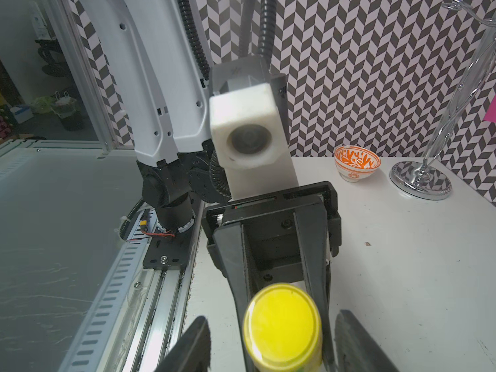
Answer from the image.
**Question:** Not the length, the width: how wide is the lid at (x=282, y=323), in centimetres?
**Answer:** The real width of the lid at (x=282, y=323) is roughly 3.1 centimetres.

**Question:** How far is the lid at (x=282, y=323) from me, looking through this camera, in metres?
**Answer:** The lid at (x=282, y=323) sits 0.092 metres from the camera.

